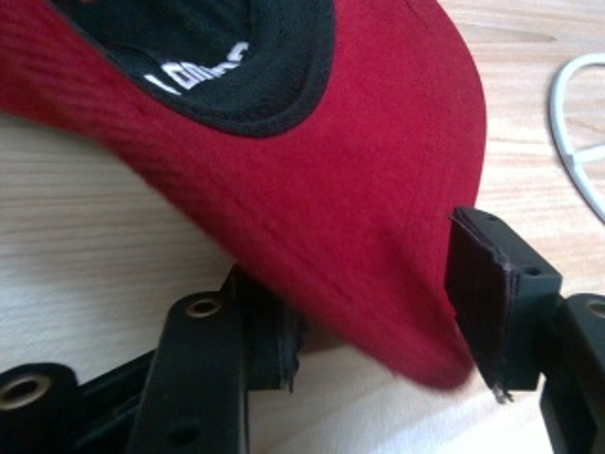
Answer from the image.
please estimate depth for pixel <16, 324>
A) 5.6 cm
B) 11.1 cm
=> B
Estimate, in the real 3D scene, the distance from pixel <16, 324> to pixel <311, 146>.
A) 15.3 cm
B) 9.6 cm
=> B
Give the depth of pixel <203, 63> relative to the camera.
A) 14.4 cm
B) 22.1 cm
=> A
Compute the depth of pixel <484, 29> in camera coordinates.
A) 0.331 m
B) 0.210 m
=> B
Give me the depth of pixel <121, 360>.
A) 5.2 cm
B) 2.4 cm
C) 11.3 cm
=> C
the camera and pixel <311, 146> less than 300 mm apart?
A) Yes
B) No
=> A
